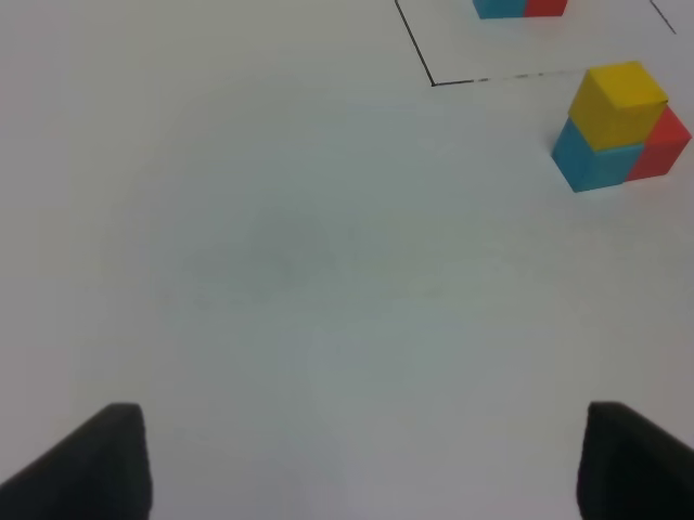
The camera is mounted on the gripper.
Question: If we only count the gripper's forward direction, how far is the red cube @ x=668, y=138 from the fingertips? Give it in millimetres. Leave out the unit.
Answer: 345

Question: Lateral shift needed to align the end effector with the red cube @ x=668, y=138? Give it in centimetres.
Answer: right 21.3

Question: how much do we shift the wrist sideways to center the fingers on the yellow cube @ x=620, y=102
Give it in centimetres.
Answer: right 16.4

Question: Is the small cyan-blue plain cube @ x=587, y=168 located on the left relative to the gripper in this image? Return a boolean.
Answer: False

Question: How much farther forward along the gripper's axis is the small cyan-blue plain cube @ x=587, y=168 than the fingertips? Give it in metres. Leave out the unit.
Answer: 0.338

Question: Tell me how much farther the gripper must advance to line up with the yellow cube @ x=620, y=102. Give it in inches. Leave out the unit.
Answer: 12.3

